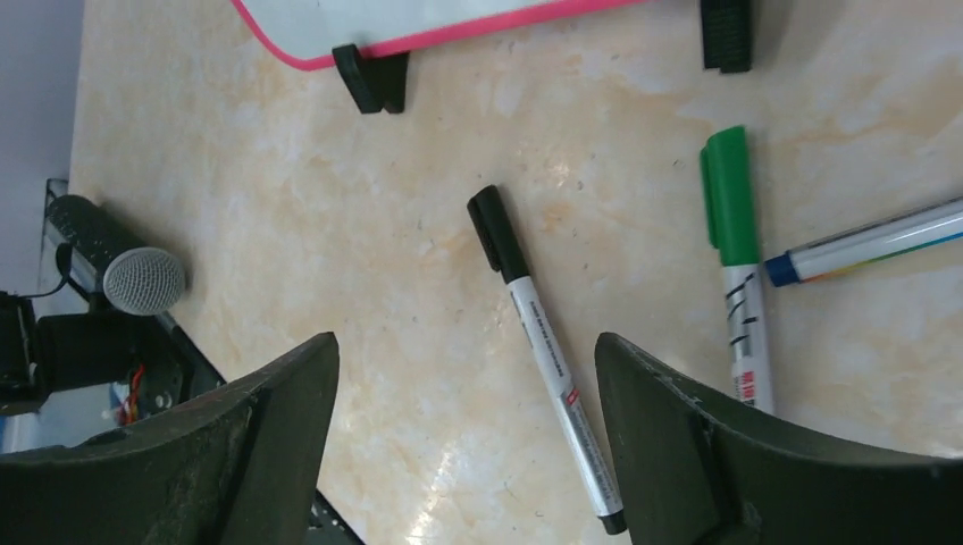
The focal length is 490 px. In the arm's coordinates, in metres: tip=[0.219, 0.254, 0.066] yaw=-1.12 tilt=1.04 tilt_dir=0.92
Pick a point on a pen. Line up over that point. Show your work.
Pen: pixel (928, 226)
Spot straight below the gripper: (556, 328)
Gap right in the image ~ 0.109 m
Gap up in the image ~ 0.034 m
Image right, in the arm's axes = (cos(yaw), sin(yaw)) = (cos(-1.12), sin(-1.12)) = (0.436, -0.900)
Image up, in the arm's axes = (-sin(yaw), cos(yaw)) = (0.900, 0.436)
Move = gap right * image right + gap up * image up = 0.109 * (0.436, -0.900) + 0.034 * (0.900, 0.436) = (0.078, -0.083) m
Target = tip + move = (0.219, 0.254) + (0.078, -0.083) = (0.297, 0.171) m
Distance to move = sqrt(0.078**2 + (-0.083)**2) = 0.114 m
Lined up before moving (within 0.02 m)? 0.114 >= 0.02, so no
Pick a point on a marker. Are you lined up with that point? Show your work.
Marker: pixel (486, 209)
Spot straight below the gripper: (556, 328)
Gap right in the image ~ -0.027 m
Gap up in the image ~ 0.048 m
Image right, in the arm's axes = (cos(yaw), sin(yaw)) = (cos(-1.12), sin(-1.12)) = (0.436, -0.900)
Image up, in the arm's axes = (-sin(yaw), cos(yaw)) = (0.900, 0.436)
Move = gap right * image right + gap up * image up = -0.027 * (0.436, -0.900) + 0.048 * (0.900, 0.436) = (0.031, 0.045) m
Target = tip + move = (0.219, 0.254) + (0.031, 0.045) = (0.250, 0.299) m
Distance to move = sqrt(0.031**2 + 0.045**2) = 0.055 m
Lined up (within 0.02 m)? 0.055 >= 0.02, so no
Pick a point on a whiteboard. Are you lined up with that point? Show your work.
Whiteboard: pixel (302, 27)
Spot straight below the gripper: (556, 328)
Gap right in the image ~ -0.114 m
Gap up in the image ~ 0.139 m
Image right, in the arm's axes = (cos(yaw), sin(yaw)) = (cos(-1.12), sin(-1.12)) = (0.436, -0.900)
Image up, in the arm's axes = (-sin(yaw), cos(yaw)) = (0.900, 0.436)
Move = gap right * image right + gap up * image up = -0.114 * (0.436, -0.900) + 0.139 * (0.900, 0.436) = (0.075, 0.163) m
Target = tip + move = (0.219, 0.254) + (0.075, 0.163) = (0.294, 0.417) m
Distance to move = sqrt(0.075**2 + 0.163**2) = 0.179 m
Lined up (within 0.02 m)? 0.179 >= 0.02, so no
